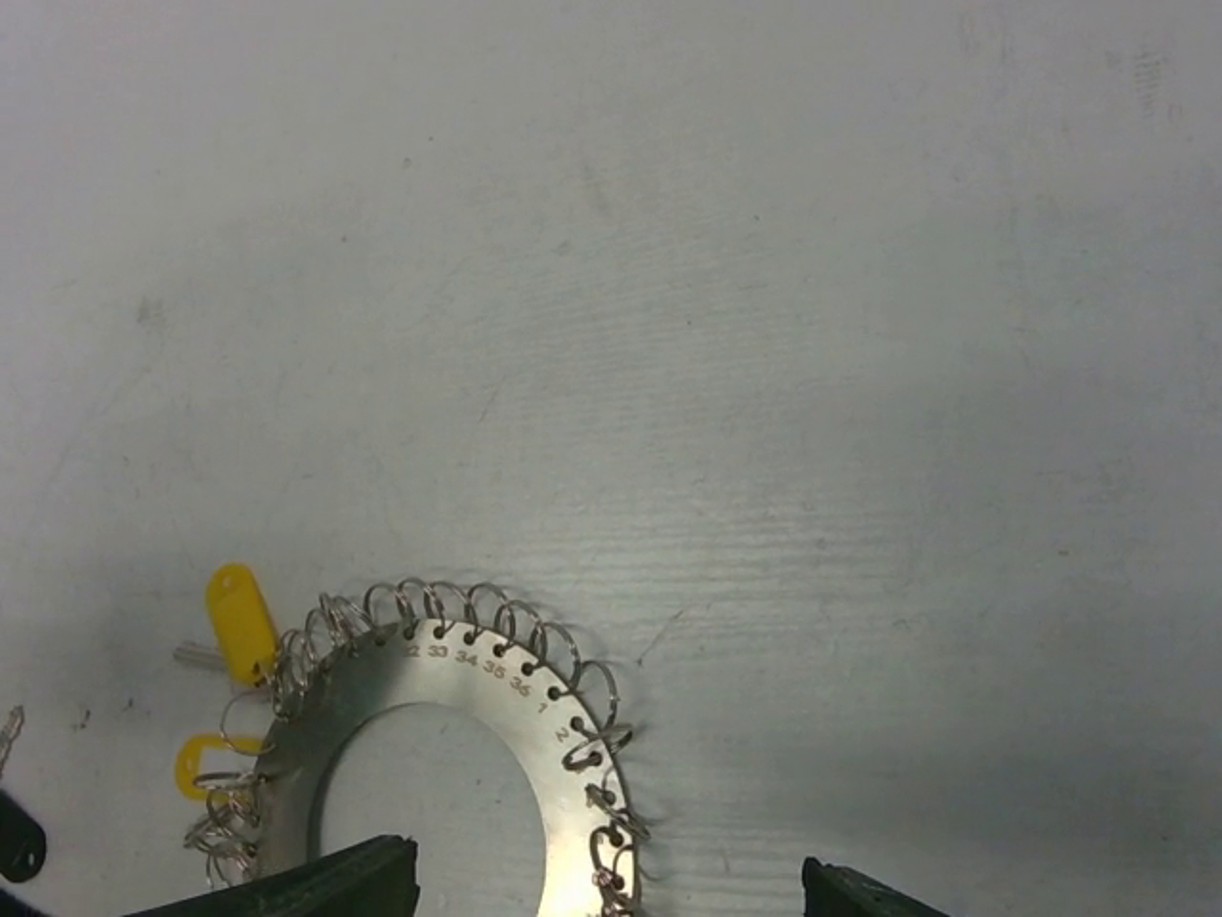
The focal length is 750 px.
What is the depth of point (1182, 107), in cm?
18.6
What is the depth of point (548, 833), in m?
0.219
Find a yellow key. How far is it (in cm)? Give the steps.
Pixel: (239, 616)
Endpoints: (221, 568), (261, 678)
Apparent size = sqrt((261 - 221)**2 + (678 - 568)**2) = 117 px
Actual size ~ 4.4 cm
Distance from the camera = focal length * actual size / apparent size = 750 * 4.4 / 117 = 28.2 cm
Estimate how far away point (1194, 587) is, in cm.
17.3
